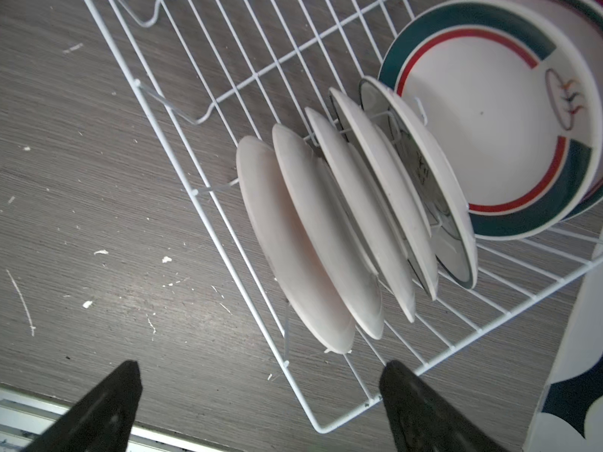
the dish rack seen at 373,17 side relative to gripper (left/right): Right
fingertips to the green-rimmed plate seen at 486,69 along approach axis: 14.4 cm
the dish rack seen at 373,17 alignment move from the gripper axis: Right by 11.8 cm; up by 15.8 cm
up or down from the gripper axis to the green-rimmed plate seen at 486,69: Up
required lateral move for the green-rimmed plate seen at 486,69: Right
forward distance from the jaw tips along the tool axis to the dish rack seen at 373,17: 28.9 cm
